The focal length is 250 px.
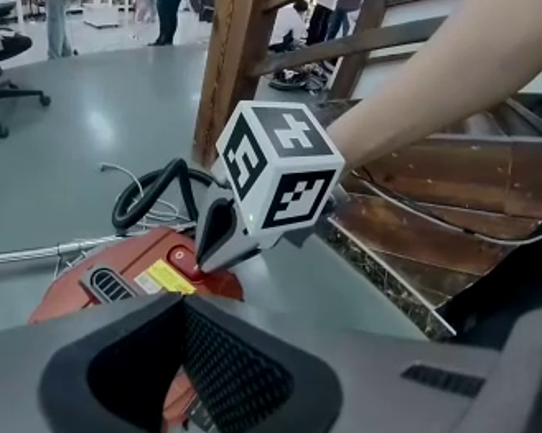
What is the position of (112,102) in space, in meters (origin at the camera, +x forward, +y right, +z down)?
(1.187, -0.924, -0.690)

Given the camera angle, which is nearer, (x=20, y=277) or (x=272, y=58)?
(x=20, y=277)

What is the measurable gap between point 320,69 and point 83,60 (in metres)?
2.268

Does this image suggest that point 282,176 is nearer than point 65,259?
Yes

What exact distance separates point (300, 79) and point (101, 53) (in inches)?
77.20

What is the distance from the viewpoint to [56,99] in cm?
103.0

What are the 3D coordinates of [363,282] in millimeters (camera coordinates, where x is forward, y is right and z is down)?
(990, 354, 250)

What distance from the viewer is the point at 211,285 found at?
1.063 feet

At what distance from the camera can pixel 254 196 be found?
0.606ft

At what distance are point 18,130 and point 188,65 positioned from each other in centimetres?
164.2

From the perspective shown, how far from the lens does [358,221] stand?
0.926 metres

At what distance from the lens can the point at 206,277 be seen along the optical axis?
32.0cm

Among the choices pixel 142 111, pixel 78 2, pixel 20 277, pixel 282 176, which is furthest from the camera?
pixel 78 2

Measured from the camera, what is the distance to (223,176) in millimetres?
225

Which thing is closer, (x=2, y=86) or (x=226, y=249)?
(x=226, y=249)

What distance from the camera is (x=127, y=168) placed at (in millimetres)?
903

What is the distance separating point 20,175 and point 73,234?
1.376 feet

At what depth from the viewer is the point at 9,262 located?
48.0 cm

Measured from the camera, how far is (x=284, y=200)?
0.608 ft

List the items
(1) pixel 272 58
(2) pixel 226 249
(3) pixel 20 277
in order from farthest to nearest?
(1) pixel 272 58 > (3) pixel 20 277 > (2) pixel 226 249

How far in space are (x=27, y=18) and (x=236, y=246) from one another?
6.121 meters

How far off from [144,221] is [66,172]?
427 mm

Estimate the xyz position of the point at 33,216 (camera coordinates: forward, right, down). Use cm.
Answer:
(59.7, -78.9, 3.1)
